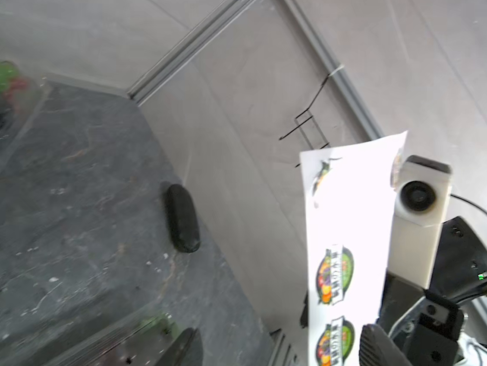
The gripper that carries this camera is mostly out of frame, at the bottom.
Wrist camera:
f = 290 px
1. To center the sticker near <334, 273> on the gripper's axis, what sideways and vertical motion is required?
2 centimetres to the right and 1 centimetre up
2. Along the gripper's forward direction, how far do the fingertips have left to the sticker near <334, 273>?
2 centimetres
